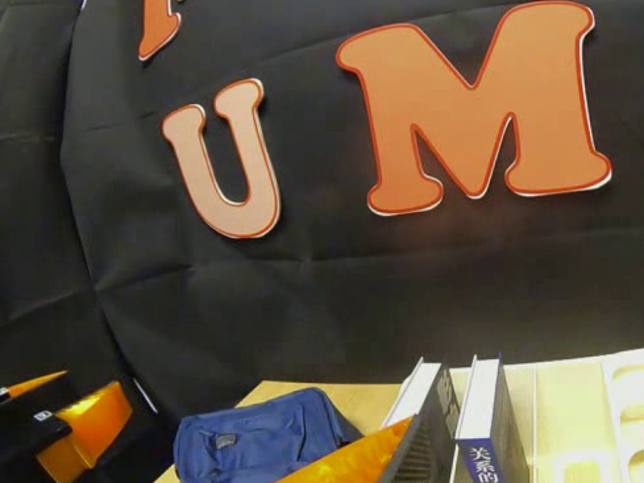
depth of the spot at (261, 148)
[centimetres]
67.2 centimetres or so.
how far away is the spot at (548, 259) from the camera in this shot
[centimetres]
Close to 54.6 centimetres.
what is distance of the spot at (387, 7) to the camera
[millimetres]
Somewhere near 508 millimetres.
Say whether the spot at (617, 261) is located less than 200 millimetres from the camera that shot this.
no
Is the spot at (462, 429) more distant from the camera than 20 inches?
no
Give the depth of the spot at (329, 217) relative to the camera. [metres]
Its depth is about 0.671 metres.
